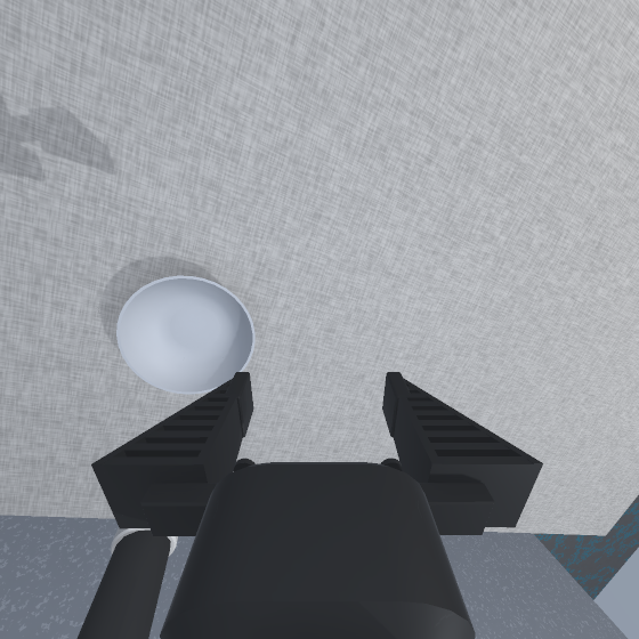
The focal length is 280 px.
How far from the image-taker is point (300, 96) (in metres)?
0.304

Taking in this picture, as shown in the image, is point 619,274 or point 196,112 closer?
point 196,112

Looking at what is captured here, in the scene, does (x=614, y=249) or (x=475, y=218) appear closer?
(x=475, y=218)

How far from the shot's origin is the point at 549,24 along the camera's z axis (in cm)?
33.7

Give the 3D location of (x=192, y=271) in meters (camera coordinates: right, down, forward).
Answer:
(-0.152, -0.058, 0.336)

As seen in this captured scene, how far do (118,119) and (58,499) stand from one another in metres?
0.490

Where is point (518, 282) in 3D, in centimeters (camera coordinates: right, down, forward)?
(31.8, -5.9, 45.1)

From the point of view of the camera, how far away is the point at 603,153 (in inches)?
16.14

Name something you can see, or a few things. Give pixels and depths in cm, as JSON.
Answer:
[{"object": "bowl", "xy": [185, 334], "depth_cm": 35.5}]

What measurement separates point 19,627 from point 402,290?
2.441 feet

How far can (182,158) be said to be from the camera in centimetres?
29.8

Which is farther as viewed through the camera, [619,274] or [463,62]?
[619,274]

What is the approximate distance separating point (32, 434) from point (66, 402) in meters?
0.062

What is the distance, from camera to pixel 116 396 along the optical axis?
1.196ft

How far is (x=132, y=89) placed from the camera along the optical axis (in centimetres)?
27.2

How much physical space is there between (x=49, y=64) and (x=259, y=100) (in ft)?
0.606

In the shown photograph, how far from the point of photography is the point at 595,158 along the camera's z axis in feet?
1.343

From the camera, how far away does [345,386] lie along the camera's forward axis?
1.444 feet
